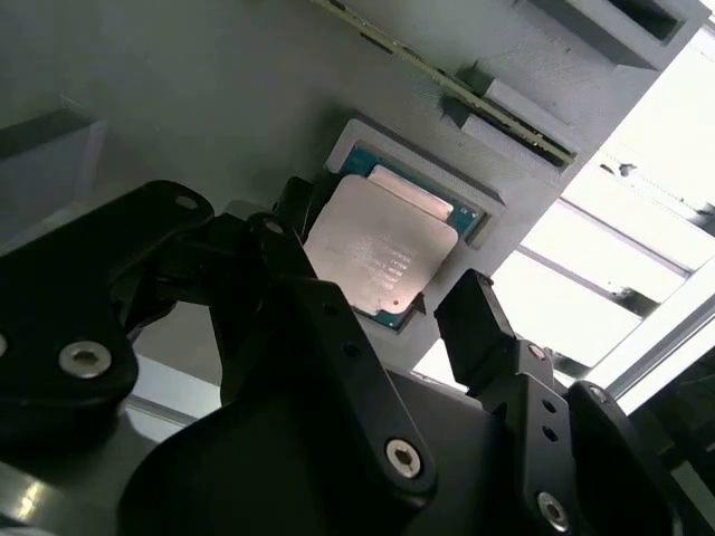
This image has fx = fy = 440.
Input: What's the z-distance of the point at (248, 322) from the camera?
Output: 9.9 cm
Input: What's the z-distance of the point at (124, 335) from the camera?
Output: 6.4 cm
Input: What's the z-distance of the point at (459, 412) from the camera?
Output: 8.6 cm
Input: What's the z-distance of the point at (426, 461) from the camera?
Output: 6.3 cm
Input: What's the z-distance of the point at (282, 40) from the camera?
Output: 12.8 cm
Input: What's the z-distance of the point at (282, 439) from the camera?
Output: 6.6 cm
